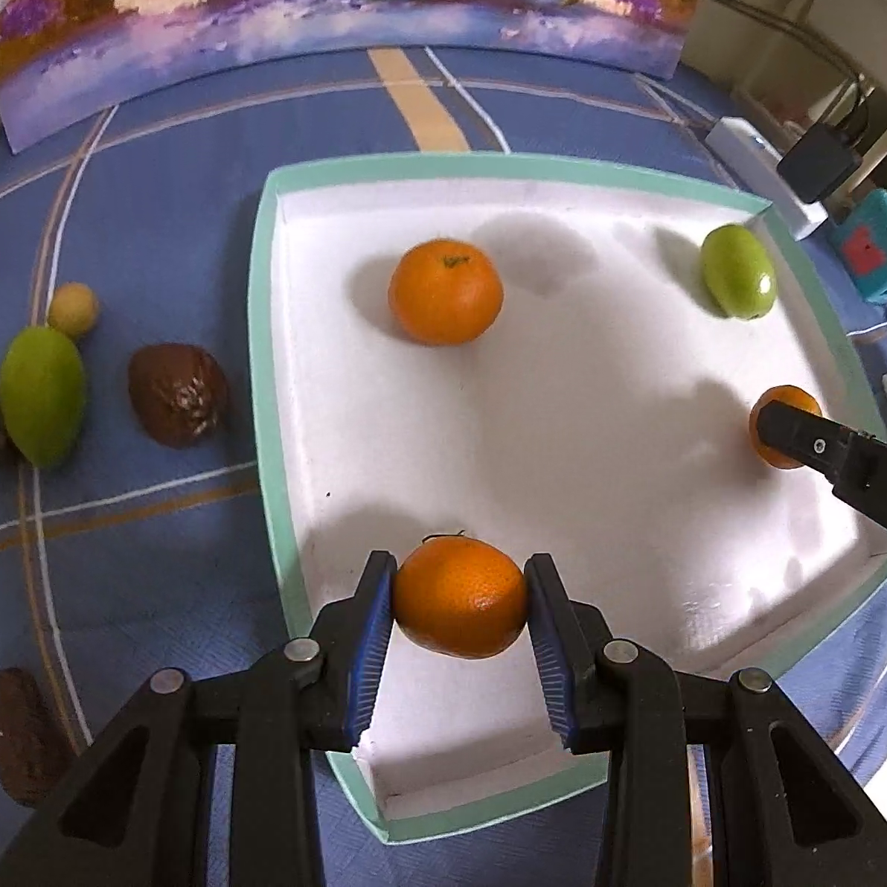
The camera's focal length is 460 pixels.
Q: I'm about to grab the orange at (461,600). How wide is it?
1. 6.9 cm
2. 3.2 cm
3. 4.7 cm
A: 2
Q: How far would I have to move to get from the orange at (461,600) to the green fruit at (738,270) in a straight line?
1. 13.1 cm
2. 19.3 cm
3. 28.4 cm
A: 2
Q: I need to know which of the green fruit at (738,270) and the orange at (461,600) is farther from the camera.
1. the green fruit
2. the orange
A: 1
